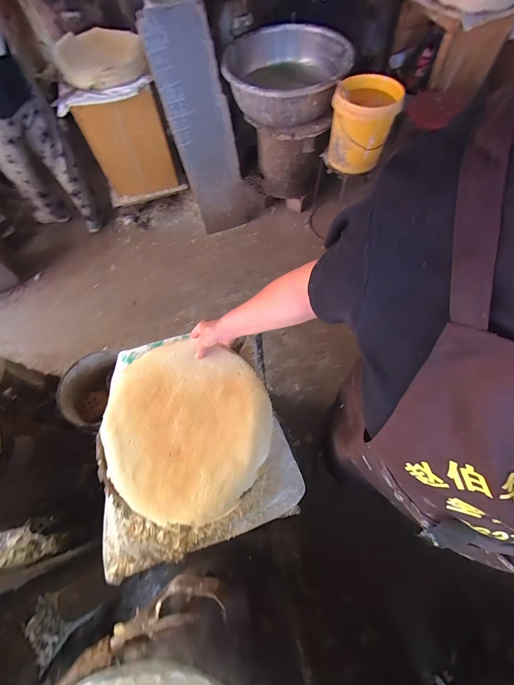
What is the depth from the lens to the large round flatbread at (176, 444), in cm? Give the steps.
Edges: (188, 339), (188, 526)
Real size parallel to the image plane: about 39.8 cm
Size in pixels = 526 - 339 = 187 px
Focal length: about 290 px
Distance = focal length * real size / size in pixels = 290 * 39.8 / 187 = 61.7 cm
